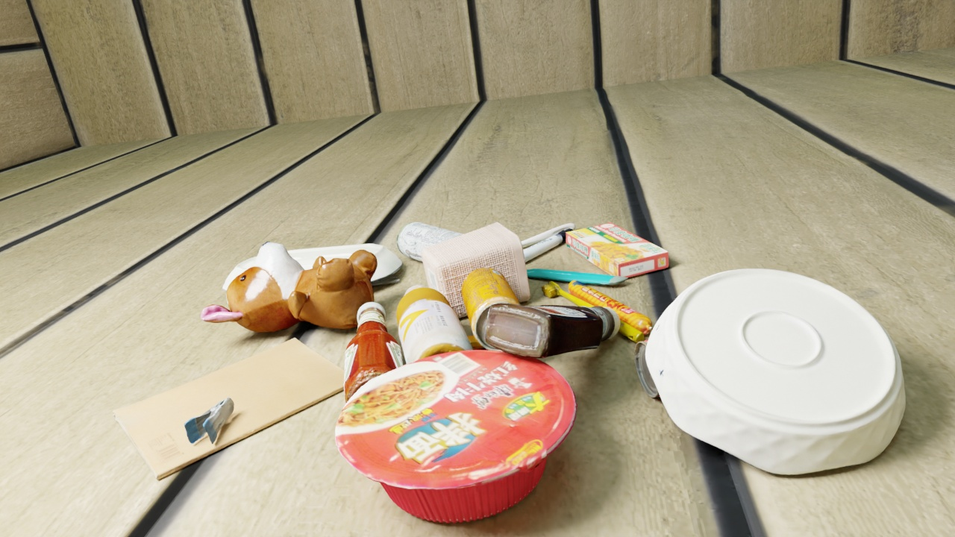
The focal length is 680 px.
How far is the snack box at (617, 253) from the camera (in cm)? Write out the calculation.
Opposite edges: (573, 230), (656, 270)
Real span across the line of sight ≈ 13.0 cm
Span in pixels = √((656 − 573)² + (270 − 230)²) = 92 px
Distance = focal length × real span / span in pixels = 680 × 13.0 / 92 = 96.1 cm
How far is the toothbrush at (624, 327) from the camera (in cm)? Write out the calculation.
Opposite edges: (543, 285), (644, 338)
Real span across the line of sight ≈ 13.4 cm
Span in pixels = √((644 − 543)² + (338 − 285)²) = 114 px
Distance = focal length × real span / span in pixels = 680 × 13.4 / 114 = 79.9 cm
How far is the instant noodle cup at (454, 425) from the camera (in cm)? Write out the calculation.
Opposite edges: (334, 427), (571, 427)
Real span across the line of sight ≈ 19.4 cm
Span in pixels = 571 − 334 = 237 px
Distance = focal length × real span / span in pixels = 680 × 19.4 / 237 = 55.7 cm
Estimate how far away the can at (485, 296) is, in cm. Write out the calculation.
Opposite edges: (507, 281), (471, 331)
Real span across the line of sight ≈ 6.8 cm
Span in pixels = √((507 − 471)² + (331 − 281)²) = 62 px
Distance = focal length × real span / span in pixels = 680 × 6.8 / 62 = 74.6 cm
